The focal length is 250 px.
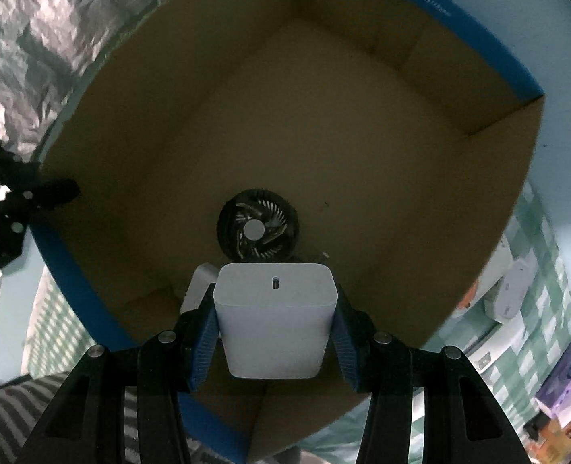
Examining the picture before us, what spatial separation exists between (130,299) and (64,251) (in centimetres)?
6.3

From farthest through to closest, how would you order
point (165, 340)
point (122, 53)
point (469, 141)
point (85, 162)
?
point (469, 141) > point (85, 162) > point (122, 53) > point (165, 340)

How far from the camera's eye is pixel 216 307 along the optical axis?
9.9 cm

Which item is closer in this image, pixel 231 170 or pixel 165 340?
pixel 165 340

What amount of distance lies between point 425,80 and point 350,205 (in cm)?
13.6

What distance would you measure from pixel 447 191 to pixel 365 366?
0.506 feet

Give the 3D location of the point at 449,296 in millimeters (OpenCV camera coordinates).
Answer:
(73, 28, 90)

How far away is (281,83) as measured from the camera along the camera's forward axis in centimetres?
19.5

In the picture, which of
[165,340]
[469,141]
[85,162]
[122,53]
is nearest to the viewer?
[165,340]

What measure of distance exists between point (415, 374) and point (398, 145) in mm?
181

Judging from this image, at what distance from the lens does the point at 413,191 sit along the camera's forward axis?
188mm

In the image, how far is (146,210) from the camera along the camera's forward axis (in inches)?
8.23

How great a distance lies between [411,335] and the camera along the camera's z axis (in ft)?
0.310

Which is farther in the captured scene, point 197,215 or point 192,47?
point 197,215

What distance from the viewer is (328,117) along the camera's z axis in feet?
0.632

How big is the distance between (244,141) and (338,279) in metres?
0.139

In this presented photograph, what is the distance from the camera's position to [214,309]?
0.324 ft

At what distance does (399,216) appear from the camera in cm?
19.0

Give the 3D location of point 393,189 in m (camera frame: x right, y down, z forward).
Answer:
(0.089, -0.034, 0.190)

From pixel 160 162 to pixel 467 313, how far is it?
1.086 ft

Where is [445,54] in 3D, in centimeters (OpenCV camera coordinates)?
(12.1, -13.1, 12.1)

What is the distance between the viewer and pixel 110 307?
0.128 meters

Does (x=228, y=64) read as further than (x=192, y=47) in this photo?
Yes
